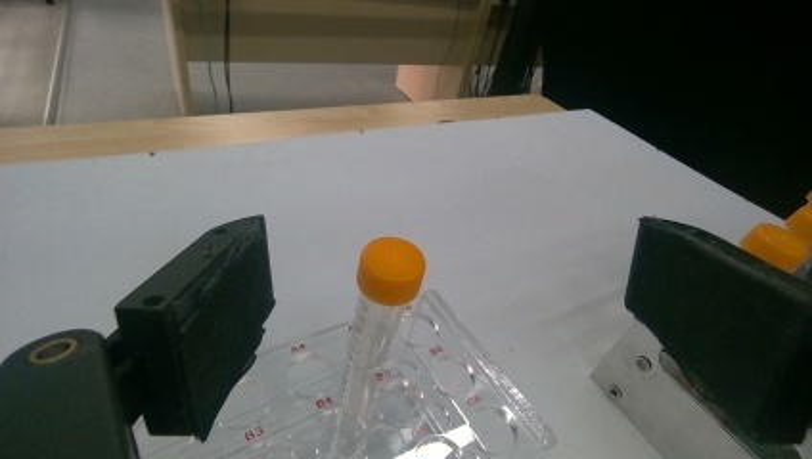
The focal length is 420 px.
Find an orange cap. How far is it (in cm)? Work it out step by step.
Location: (393, 262)
Edges: (384, 305), (397, 237)
Apparent span = sqrt((397 - 384)^2 + (305 - 237)^2) = 69 px
Actual span: about 2.2 cm
Distance from the camera = focal length * actual span / apparent span = 420 * 2.2 / 69 = 13.4 cm
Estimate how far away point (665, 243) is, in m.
0.085
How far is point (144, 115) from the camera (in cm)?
173.4
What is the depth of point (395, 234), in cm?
32.9
